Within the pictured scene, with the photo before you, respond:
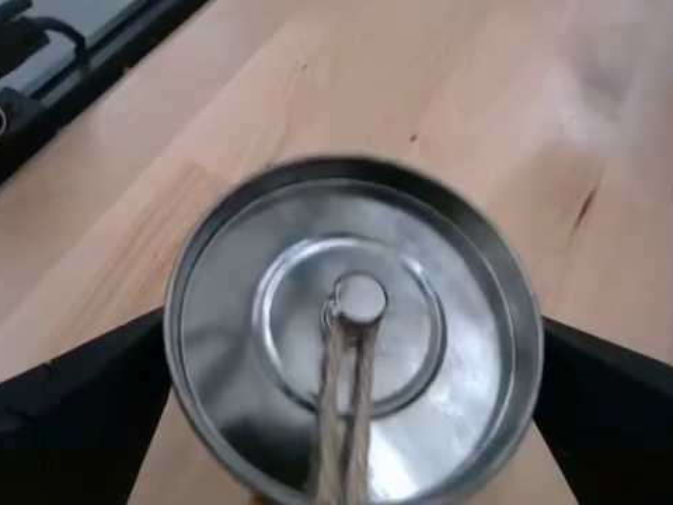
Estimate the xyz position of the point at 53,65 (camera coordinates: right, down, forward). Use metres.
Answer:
(-0.139, -0.092, 0.213)

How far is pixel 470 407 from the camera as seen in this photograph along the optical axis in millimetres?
84

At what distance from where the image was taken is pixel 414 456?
0.254 feet

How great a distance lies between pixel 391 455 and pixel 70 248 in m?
0.159

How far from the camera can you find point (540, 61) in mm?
269

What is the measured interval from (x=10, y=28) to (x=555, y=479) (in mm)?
274

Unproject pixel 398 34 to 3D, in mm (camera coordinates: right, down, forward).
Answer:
(35, -125, 263)

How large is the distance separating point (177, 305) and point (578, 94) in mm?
260

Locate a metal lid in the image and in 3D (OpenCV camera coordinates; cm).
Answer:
(358, 303), at (0.4, 0.9, 8.5)

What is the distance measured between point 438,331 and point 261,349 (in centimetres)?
3.4

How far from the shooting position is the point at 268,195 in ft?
0.316

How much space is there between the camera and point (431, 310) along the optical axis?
0.297 feet

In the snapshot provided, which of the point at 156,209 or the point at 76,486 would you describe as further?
the point at 156,209

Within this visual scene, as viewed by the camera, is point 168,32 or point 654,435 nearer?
point 654,435

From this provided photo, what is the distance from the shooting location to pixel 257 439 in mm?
75

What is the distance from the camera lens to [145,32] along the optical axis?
0.775ft

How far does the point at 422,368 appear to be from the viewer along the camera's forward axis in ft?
0.278
